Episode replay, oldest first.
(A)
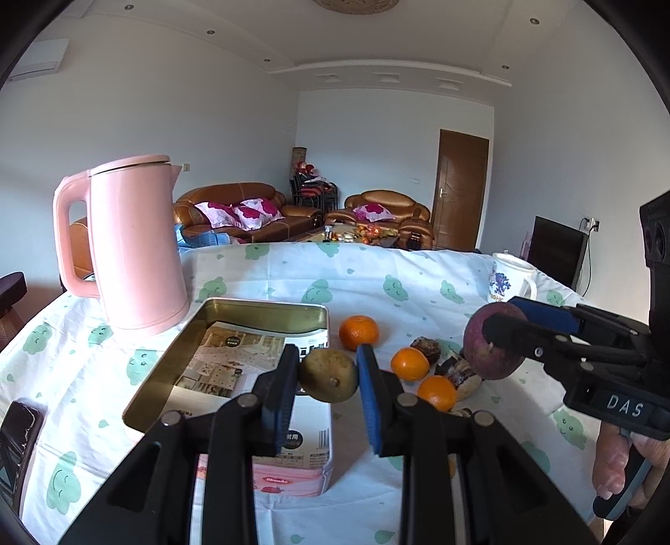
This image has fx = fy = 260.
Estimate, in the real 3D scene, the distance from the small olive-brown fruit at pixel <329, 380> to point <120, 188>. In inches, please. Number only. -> 11.8
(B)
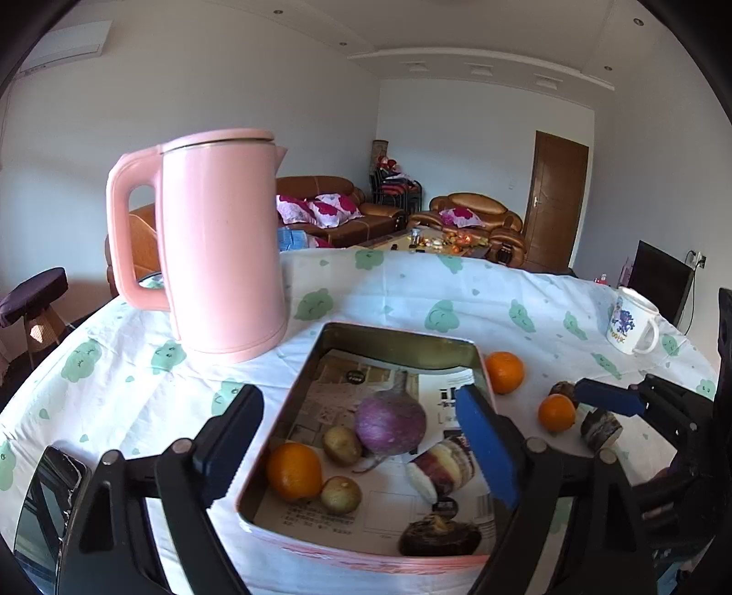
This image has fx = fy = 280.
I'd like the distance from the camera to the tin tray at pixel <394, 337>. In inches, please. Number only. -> 10.5
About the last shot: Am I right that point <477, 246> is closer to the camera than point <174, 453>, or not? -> nope
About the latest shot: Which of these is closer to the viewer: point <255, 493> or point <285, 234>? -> point <255, 493>
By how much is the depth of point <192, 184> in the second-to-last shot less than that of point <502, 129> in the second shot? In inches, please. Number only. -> 23.5
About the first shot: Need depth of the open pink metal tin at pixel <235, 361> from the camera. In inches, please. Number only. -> 10.2
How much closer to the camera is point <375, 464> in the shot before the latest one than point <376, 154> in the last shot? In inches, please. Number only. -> 156.1
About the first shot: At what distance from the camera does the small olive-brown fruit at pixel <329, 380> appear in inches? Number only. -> 4.1
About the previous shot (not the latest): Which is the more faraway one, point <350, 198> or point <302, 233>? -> point <350, 198>
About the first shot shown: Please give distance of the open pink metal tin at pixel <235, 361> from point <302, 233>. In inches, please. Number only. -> 117.3
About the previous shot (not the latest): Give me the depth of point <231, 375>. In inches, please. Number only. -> 9.4
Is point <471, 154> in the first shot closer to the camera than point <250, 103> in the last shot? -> nope
